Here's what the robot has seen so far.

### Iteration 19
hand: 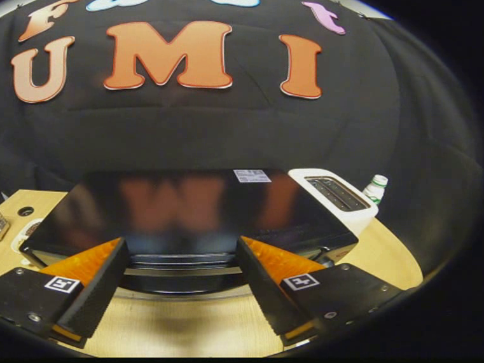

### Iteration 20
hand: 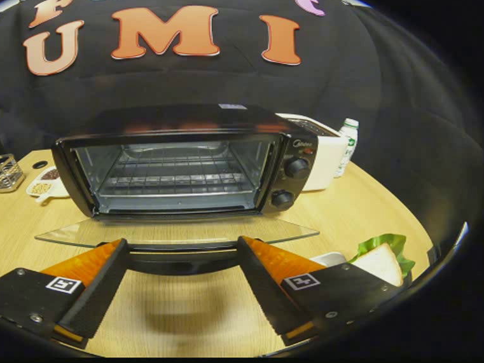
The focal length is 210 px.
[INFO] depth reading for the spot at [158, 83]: 623 mm
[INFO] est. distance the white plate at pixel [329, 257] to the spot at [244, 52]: 746 mm
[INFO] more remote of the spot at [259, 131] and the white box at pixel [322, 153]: the white box at pixel [322, 153]
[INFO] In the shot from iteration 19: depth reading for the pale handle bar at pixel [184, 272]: 154 mm
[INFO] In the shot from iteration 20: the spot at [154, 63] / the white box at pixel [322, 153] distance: 633 mm
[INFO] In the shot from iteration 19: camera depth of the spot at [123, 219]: 188 mm
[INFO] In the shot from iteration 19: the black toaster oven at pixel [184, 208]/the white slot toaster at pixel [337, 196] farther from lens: the white slot toaster
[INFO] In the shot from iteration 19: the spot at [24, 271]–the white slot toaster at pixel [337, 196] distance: 444 mm
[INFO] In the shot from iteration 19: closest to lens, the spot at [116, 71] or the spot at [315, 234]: the spot at [315, 234]
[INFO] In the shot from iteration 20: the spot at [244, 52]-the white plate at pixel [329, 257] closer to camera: the white plate at pixel [329, 257]
